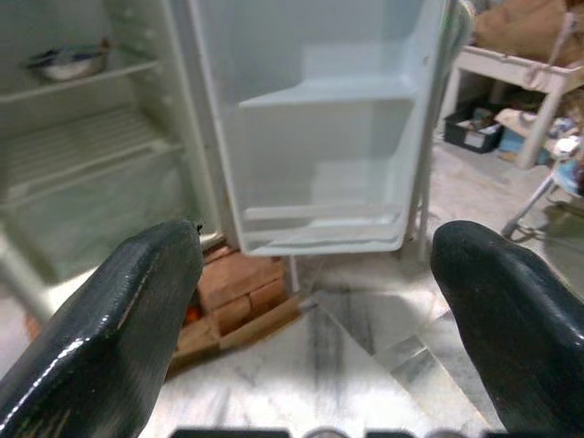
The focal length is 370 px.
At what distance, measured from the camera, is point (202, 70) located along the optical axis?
1.934 feet

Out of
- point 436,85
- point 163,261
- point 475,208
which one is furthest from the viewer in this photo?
point 475,208

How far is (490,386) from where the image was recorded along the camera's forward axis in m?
0.08

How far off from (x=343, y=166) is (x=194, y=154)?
0.33 metres

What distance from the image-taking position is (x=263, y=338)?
0.98 metres

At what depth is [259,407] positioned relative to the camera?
850mm

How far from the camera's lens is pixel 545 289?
0.211ft

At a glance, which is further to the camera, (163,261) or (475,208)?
(475,208)

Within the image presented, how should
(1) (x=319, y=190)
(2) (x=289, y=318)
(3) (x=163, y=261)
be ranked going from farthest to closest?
1. (2) (x=289, y=318)
2. (1) (x=319, y=190)
3. (3) (x=163, y=261)

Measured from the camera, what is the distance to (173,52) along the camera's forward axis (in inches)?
25.26

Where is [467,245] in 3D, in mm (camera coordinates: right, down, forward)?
(40, 6, 85)

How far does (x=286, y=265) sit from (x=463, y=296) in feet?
3.20

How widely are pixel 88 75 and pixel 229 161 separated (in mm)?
313

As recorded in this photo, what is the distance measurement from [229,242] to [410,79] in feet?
1.85

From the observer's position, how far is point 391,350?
94.4 cm

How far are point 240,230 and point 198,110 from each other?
9.99 inches

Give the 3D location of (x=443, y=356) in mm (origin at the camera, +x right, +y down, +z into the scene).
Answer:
(378, 343, 926)

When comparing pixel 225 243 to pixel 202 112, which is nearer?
pixel 202 112

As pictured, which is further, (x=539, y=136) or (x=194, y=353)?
(x=539, y=136)

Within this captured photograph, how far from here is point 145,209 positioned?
888 millimetres

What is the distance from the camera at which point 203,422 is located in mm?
830

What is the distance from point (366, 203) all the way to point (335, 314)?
0.37 metres

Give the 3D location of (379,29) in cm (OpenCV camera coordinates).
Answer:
(14.1, -31.0, 59.9)
